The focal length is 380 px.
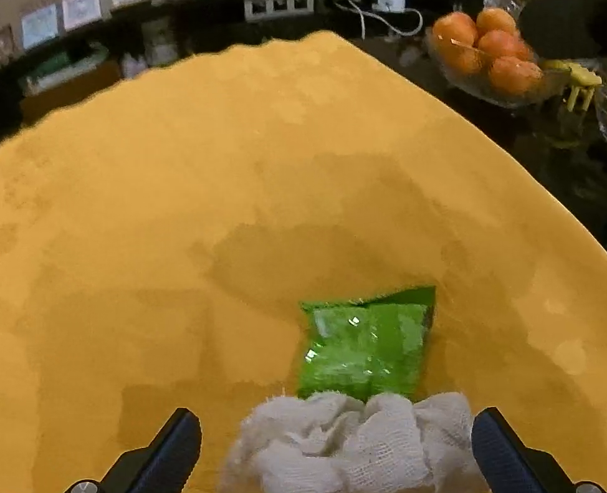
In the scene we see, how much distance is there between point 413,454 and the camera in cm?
8.9

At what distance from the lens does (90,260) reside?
21.2 cm

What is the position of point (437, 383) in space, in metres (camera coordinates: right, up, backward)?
(0.057, -0.057, -0.149)

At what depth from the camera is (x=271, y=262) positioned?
203 millimetres

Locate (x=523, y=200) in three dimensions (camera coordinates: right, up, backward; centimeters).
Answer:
(14.8, 3.7, -23.1)

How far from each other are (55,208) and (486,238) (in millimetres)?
307

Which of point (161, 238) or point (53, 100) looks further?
point (53, 100)

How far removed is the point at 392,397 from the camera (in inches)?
4.28

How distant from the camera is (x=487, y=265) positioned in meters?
0.195

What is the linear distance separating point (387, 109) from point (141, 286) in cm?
26.2

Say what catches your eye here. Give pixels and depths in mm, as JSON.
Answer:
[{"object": "crumpled white cloth", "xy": [352, 469], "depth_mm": 93}, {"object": "yellow patterned cloth", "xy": [146, 209], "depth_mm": 244}, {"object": "glossy green wrapper", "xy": [366, 344], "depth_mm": 144}]

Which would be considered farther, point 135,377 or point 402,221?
point 402,221

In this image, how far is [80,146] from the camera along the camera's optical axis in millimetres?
331

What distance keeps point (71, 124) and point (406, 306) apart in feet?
1.384

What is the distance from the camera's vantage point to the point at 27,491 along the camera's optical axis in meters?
0.112

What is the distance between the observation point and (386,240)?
0.212 m

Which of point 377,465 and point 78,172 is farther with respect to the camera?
point 78,172

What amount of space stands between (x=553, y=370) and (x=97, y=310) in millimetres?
233
